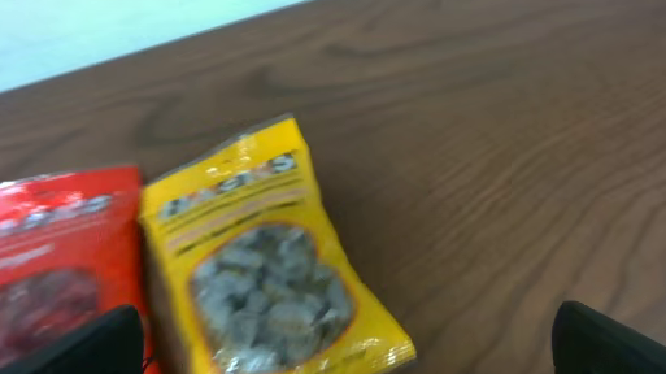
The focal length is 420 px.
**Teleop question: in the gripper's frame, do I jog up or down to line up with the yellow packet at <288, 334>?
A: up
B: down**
B

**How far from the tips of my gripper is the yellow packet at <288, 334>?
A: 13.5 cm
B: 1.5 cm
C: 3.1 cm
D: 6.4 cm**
A

